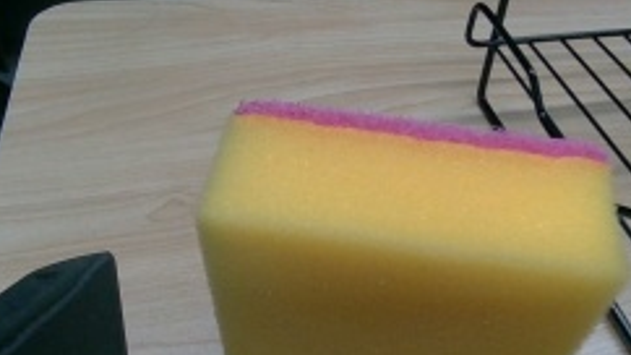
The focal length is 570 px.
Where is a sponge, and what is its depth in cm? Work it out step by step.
Pixel: (410, 238)
Endpoints: (206, 274), (591, 327)
Apparent size = sqrt((591 - 206)**2 + (327 - 274)**2) = 389 px
True size ~ 6.7 cm
Depth = focal length * true size / apparent size = 570 * 6.7 / 389 = 9.8 cm
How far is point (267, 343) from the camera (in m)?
0.114
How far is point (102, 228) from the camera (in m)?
0.226
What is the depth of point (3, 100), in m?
1.124
